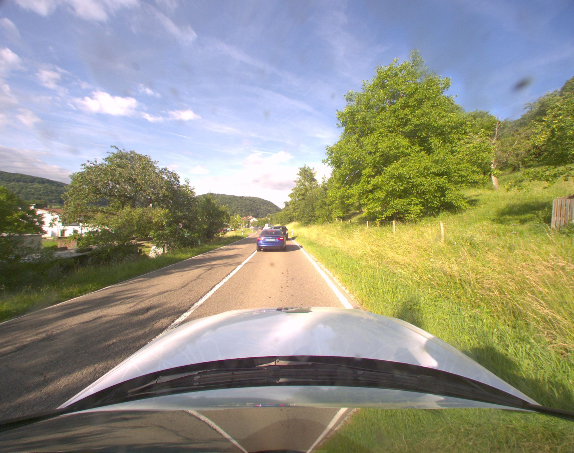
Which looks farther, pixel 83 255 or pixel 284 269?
pixel 83 255

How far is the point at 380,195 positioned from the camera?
12633 mm

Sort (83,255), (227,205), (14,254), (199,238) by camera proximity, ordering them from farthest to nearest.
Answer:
1. (227,205)
2. (199,238)
3. (83,255)
4. (14,254)

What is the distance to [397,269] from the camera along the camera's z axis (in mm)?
5808

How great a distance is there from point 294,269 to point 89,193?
1266 centimetres

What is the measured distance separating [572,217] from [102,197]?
68.7 feet

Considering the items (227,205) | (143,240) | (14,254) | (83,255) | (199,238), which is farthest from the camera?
(227,205)

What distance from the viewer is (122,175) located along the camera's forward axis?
12807 mm

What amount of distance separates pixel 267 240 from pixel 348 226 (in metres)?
9.84

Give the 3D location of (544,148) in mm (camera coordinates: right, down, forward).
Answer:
(8998, -2691, 7636)

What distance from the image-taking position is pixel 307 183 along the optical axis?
47.6 meters

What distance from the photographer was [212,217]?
75.1 ft

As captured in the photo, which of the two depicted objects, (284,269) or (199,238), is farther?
(199,238)

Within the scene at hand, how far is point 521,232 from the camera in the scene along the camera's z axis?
7.51m

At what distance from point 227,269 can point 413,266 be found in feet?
19.0

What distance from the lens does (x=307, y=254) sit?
37.9ft

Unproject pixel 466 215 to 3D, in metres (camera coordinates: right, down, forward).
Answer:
(9.79, -0.53, 11.97)

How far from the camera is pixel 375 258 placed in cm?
781

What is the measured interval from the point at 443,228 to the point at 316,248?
6.39 meters

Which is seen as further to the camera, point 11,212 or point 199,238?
point 199,238

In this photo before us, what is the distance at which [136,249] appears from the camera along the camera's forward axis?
1110cm

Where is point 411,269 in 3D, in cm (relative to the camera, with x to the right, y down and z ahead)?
(297, 108, 531)

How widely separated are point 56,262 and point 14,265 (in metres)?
1.03
